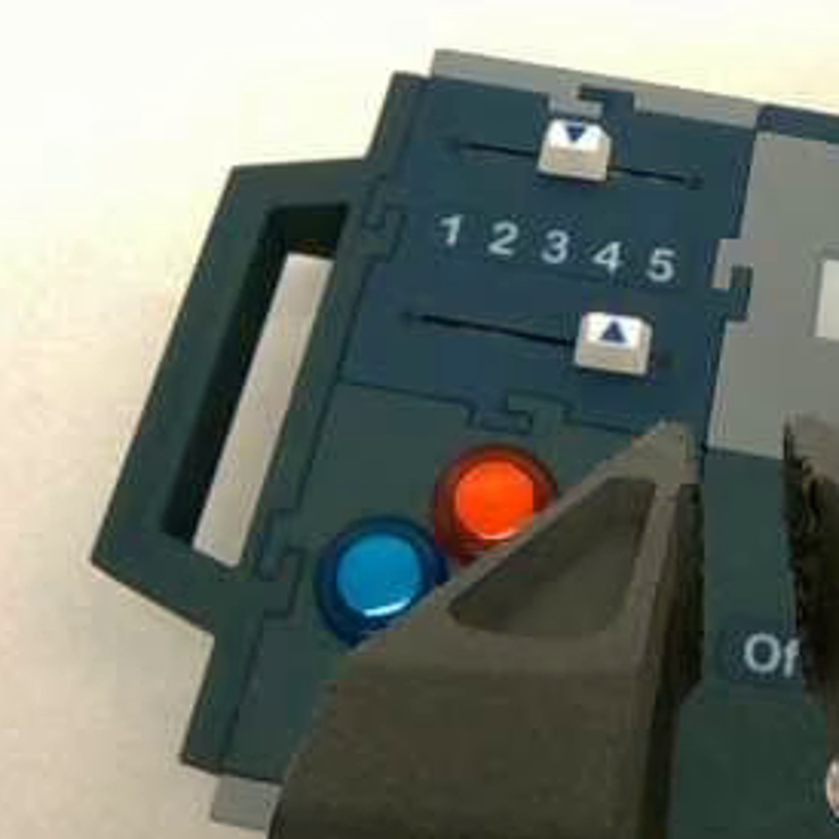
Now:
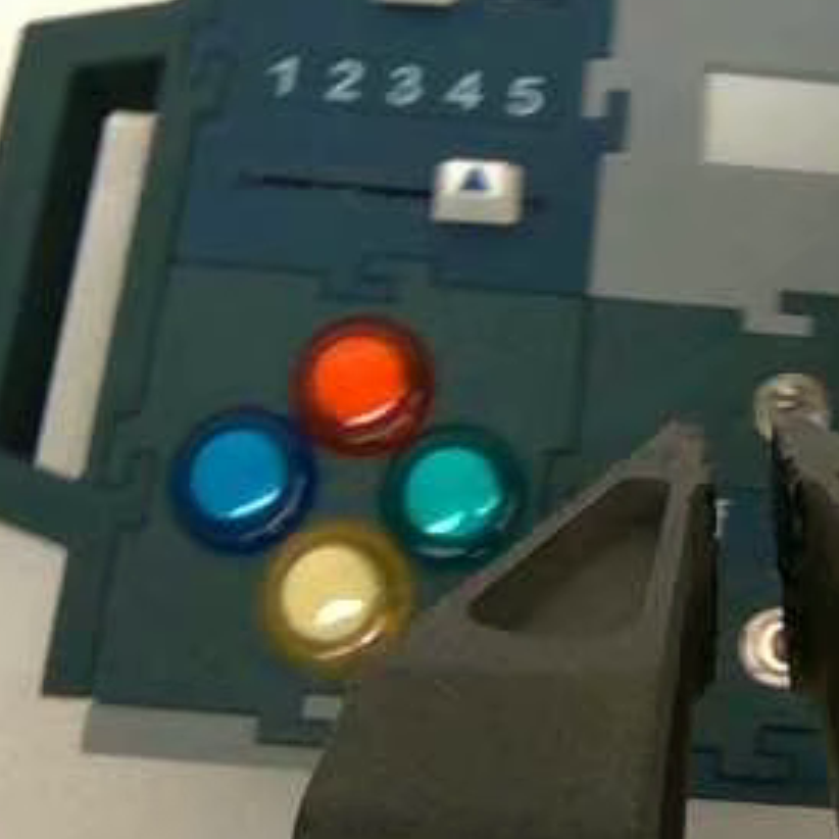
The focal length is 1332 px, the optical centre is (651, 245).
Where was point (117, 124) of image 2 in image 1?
[294, 265]
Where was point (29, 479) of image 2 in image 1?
[190, 564]
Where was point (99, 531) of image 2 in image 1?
[248, 618]
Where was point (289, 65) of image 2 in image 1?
[456, 221]
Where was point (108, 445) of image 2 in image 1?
[265, 539]
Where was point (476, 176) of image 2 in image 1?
[613, 329]
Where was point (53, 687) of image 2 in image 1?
[188, 760]
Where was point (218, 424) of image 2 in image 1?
[365, 529]
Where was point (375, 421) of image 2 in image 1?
[505, 539]
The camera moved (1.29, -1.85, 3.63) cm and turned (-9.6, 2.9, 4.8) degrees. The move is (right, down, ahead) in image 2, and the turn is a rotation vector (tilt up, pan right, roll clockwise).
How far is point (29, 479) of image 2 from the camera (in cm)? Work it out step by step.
Match in image 1: (190, 564)
Lens distortion: small
Corrected for the turn = (190, 564) rotated by (9.6, -2.9, -4.8) degrees = (146, 378)
Disparity in x = 146 - 29 = 117 px
Pixels from centre = 146 - 651 = -505 px
Depth = (focal length * move right - pixels from centre * move ahead) / disparity = (1332 * 1.29 - (-505) * 3.63) / 117 = (1718.28 - (-1833.15)) / 117 = 3551.43 / 117 = 30.4 cm
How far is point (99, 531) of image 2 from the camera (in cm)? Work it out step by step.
Match in image 1: (248, 618)
Lens distortion: small
Corrected for the turn = (248, 618) rotated by (9.6, -2.9, -4.8) degrees = (211, 424)
Disparity in x = 211 - 99 = 112 px
Pixels from centre = 211 - 651 = -440 px
Depth = (focal length * move right - pixels from centre * move ahead) / disparity = (1332 * 1.29 - (-440) * 3.63) / 112 = (1718.28 - (-1597.2)) / 112 = 3315.48 / 112 = 29.6 cm
